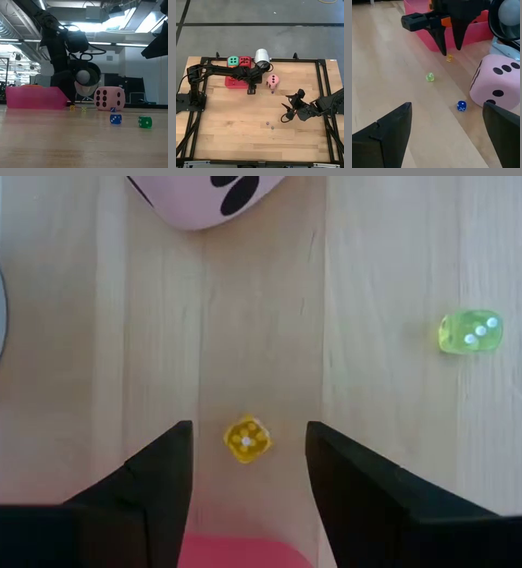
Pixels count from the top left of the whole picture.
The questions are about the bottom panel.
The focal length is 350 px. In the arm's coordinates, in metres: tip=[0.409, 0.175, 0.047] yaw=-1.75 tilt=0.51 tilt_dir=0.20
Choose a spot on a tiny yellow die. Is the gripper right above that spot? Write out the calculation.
Tiny yellow die: at (244, 438)
Going straight down, the gripper lands at: (252, 434)
Error right in the image ≈ -0.004 m
Error up in the image ≈ -0.002 m
Image right, in the arm's axes = (cos(yaw), sin(yaw)) = (cos(-1.75), sin(-1.75)) = (-0.178, -0.984)
Image up, in the arm's axes = (-sin(yaw), cos(yaw)) = (0.984, -0.178)
Move = error right × image right + error up × image up = -0.004 × (-0.178, -0.984) + (-0.002) × (0.984, -0.178) = (-0.001, 0.004) m
Goal = tip + move = (0.409, 0.175) + (-0.001, 0.004) = (0.408, 0.179) m
Distance to move = √((-0.001)² + 0.004²) = 0.004 m
Lined up (within 0.02 m)? 0.004 < 0.02, so yes
